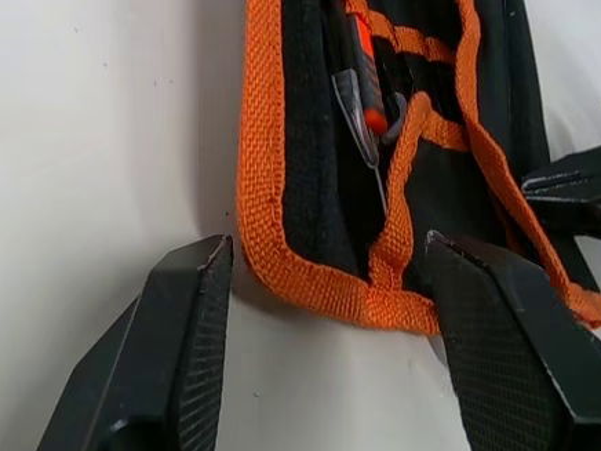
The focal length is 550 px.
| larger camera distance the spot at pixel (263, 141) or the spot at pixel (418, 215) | the spot at pixel (418, 215) |
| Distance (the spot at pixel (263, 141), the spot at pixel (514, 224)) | 9.7 centimeters |
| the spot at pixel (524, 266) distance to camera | 7.8 centimeters |
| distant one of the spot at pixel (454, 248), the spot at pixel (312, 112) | the spot at pixel (312, 112) |
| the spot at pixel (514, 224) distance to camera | 17.1 centimeters |
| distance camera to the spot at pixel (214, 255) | 8.6 centimeters |
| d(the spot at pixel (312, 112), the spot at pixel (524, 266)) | 6.4 centimeters |
